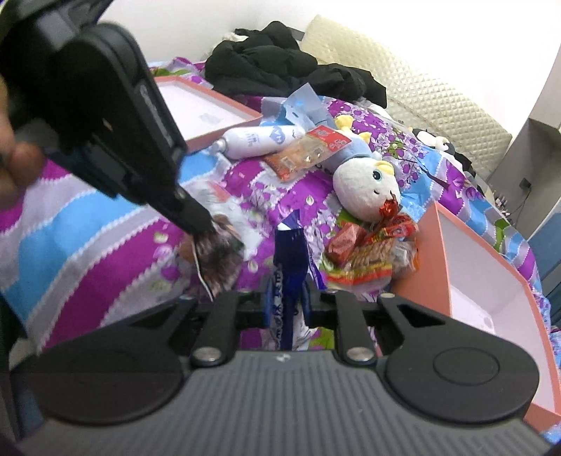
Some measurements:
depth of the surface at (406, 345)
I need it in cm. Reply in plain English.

The depth is 5.6 cm.

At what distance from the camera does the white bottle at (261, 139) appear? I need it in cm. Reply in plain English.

48.1 cm, roughly.

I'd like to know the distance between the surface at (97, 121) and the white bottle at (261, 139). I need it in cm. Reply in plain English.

It's about 40.1 cm.

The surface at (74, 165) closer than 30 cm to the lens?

Yes

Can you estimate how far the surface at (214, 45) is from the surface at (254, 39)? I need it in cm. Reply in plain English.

Approximately 101.4 cm.

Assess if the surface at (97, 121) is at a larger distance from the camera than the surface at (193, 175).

No

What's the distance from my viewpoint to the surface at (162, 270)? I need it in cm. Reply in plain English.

24.1 cm from the camera.

